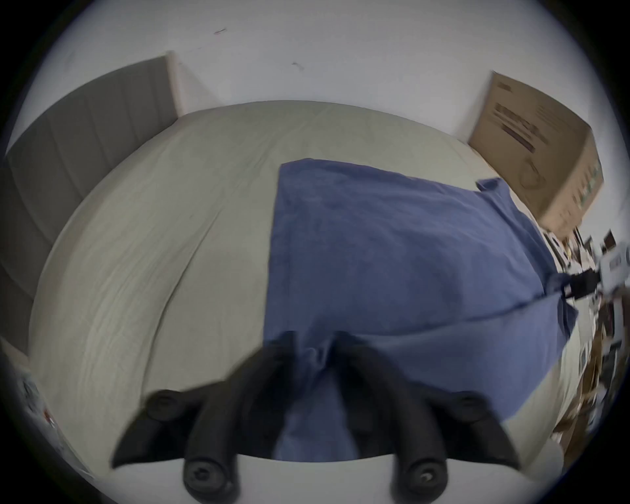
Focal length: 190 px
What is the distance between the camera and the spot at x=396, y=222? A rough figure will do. 21 cm
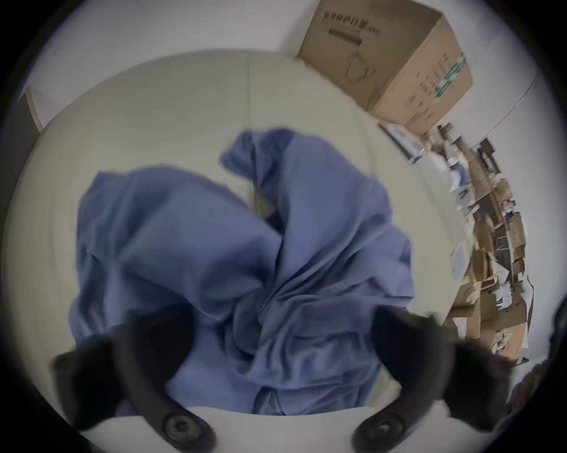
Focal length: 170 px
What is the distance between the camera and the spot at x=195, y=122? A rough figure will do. 20 cm
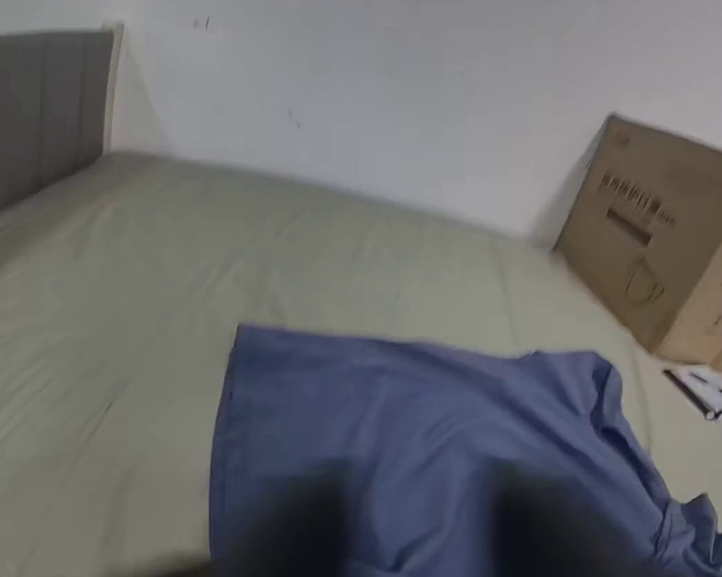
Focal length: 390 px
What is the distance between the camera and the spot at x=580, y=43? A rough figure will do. 91 cm
